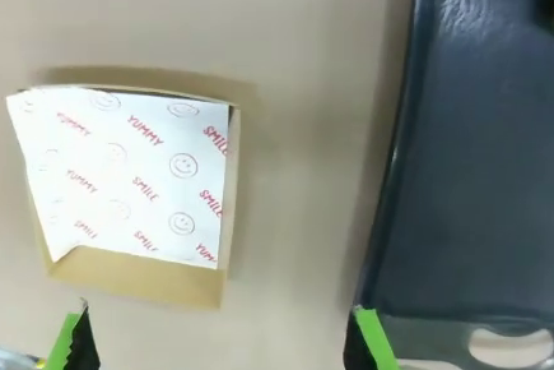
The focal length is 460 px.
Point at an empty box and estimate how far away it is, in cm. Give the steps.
Position in the image: (138, 185)
Opposite edges: (29, 188), (235, 201)
Apparent size = √((235 - 29)² + (201 - 188)²) = 206 px
Real size ≈ 13.2 cm
Depth = focal length × real size / apparent size = 460 × 13.2 / 206 = 29.5 cm
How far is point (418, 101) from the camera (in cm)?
22.9
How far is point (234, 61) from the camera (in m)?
0.25
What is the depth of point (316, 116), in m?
0.25
